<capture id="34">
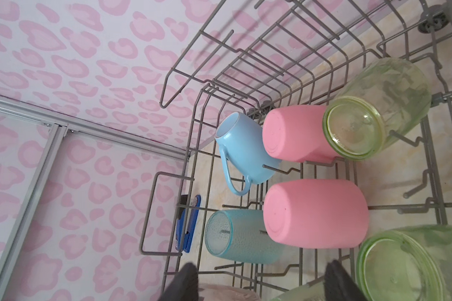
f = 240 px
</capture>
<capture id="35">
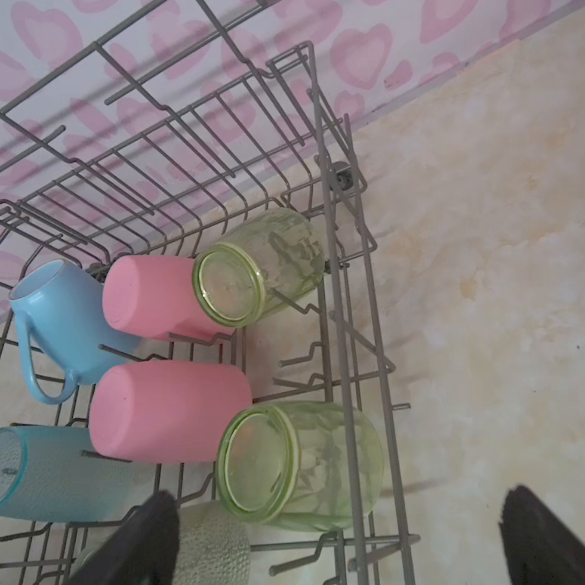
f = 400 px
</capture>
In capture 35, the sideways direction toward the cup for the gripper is left.
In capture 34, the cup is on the right.
